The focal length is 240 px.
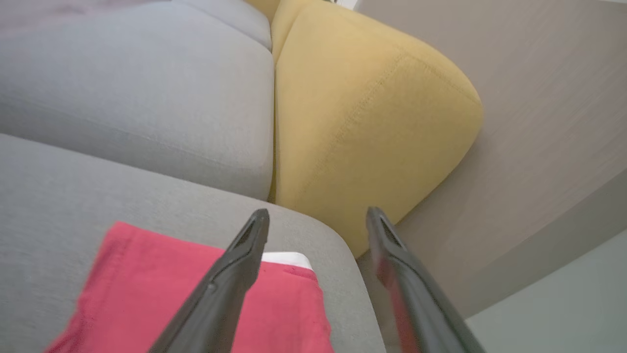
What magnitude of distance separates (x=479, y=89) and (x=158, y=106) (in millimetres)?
674

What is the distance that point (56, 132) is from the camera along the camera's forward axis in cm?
35.3

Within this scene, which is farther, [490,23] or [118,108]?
[490,23]

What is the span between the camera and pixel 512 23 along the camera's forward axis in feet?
1.621

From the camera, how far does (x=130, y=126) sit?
398 millimetres

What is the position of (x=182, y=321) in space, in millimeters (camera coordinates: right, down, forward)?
(-33, 31, 59)

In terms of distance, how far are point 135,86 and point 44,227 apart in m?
0.355

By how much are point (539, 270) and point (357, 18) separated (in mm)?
644

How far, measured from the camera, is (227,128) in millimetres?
516

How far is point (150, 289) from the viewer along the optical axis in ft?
0.535

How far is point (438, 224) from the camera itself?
1.758ft

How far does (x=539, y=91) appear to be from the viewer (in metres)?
0.432

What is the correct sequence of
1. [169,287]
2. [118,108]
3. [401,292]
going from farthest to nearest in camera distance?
[118,108], [169,287], [401,292]

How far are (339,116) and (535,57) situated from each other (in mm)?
409

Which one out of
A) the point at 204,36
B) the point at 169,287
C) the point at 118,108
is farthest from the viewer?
the point at 204,36

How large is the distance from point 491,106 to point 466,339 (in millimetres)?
608

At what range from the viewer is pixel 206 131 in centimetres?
47.8

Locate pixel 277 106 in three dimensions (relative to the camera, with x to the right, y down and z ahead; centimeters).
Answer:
(-12.4, -30.0, 80.7)

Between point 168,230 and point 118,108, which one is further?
point 118,108

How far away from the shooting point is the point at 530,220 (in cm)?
40.3

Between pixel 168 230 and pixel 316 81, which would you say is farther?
pixel 316 81

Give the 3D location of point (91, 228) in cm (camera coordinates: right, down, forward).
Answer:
(-21.6, 3.1, 22.7)

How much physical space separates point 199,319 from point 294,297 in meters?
0.199
